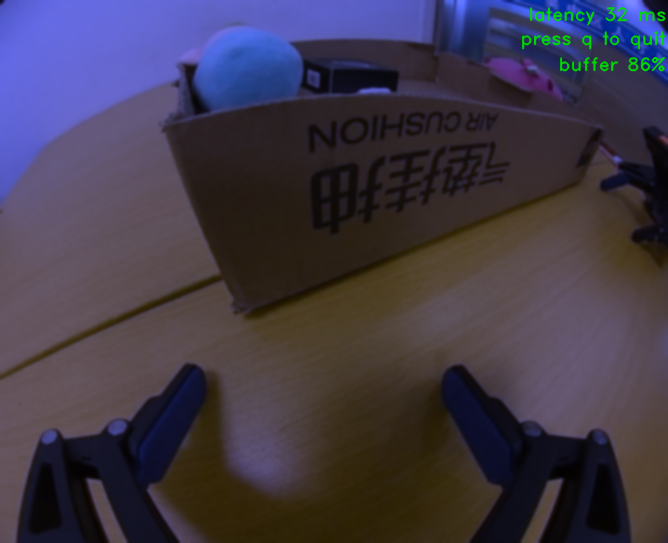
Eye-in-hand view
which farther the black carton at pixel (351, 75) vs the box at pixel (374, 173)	the black carton
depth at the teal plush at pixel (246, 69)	6.6 inches
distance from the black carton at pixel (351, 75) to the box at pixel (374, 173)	9.8 inches
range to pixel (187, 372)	3.6 inches
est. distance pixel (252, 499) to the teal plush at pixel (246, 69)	10.2 inches
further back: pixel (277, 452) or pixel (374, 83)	pixel (374, 83)
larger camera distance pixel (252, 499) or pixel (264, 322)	pixel (264, 322)
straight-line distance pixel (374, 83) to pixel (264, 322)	11.6 inches
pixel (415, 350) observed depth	4.8 inches
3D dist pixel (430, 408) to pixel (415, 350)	1.1 inches
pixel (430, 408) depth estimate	4.1 inches
